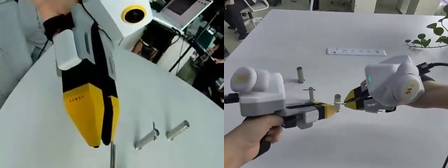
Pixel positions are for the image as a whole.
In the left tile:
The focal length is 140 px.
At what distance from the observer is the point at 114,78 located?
16.2 centimetres

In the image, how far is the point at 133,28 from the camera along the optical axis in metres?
0.162

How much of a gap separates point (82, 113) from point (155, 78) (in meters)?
0.433

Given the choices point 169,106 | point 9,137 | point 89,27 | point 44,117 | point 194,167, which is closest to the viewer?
point 89,27

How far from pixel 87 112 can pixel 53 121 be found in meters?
0.154

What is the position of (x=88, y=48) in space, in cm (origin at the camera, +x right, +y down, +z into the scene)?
(-2.0, -3.1, 11.7)

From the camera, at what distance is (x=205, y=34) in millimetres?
1469

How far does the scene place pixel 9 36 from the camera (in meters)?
0.237

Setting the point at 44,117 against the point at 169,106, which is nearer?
the point at 44,117

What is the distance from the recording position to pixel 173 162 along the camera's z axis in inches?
10.20

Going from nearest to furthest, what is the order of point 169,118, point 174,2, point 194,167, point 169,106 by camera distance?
1. point 194,167
2. point 169,118
3. point 169,106
4. point 174,2

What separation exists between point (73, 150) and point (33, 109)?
0.104 meters

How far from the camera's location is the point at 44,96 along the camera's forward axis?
0.828ft

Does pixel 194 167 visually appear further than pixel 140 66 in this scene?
No

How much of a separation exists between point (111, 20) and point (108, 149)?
202mm

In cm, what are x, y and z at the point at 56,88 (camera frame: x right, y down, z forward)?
(-11.6, 0.6, 27.8)

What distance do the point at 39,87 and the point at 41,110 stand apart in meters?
0.058

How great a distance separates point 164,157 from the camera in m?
0.261

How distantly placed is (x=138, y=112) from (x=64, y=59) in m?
0.261

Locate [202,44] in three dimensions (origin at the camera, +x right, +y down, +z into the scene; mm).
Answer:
(1167, -576, 1525)

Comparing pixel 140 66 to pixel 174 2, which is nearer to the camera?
pixel 140 66

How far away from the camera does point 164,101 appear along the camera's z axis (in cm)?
41.0

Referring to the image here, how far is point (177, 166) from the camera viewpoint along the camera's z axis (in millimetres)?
256
